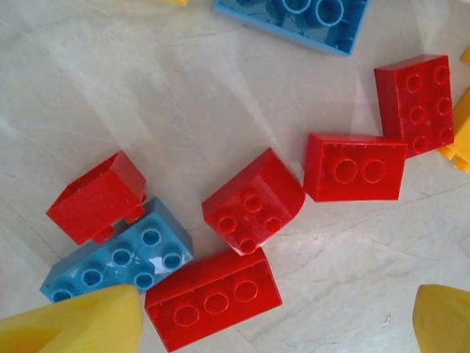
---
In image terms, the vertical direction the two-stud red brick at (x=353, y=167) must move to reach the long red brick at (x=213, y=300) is down.
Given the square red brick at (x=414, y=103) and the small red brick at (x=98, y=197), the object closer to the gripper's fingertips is the small red brick.
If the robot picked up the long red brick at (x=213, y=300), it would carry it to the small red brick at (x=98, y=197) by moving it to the left in the frame.
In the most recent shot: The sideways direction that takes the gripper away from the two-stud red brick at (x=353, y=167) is left.
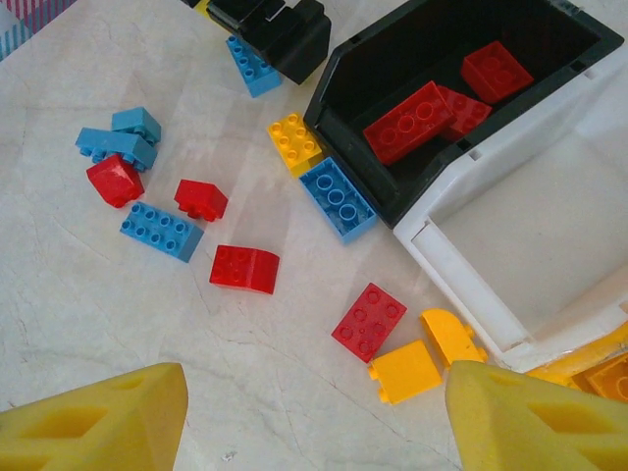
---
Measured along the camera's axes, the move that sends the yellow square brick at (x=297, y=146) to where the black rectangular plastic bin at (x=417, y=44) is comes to 3.8 in to the right, 3.1 in up and 0.6 in back.
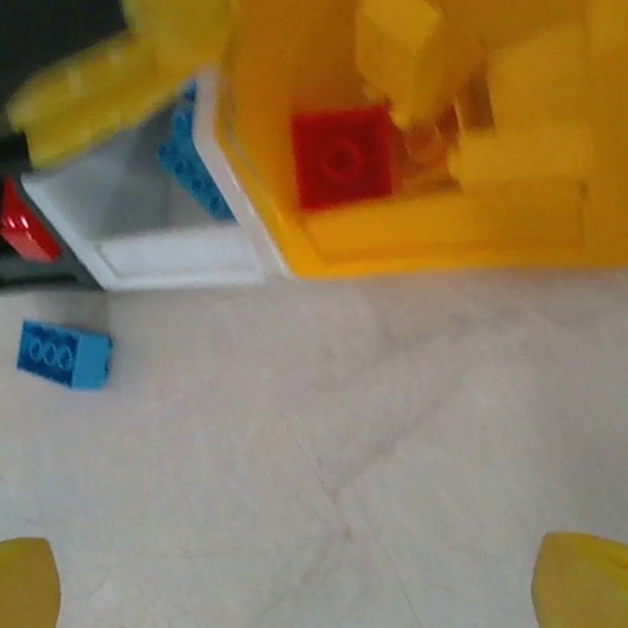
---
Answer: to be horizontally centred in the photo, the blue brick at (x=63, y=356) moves right.
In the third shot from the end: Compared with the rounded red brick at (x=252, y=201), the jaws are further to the right in the image.
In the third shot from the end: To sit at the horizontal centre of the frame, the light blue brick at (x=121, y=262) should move right.
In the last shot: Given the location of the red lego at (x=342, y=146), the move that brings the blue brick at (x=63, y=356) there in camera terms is 5.7 in to the right, 3.0 in up and 5.4 in back.
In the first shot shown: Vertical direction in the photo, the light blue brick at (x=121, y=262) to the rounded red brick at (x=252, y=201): up.
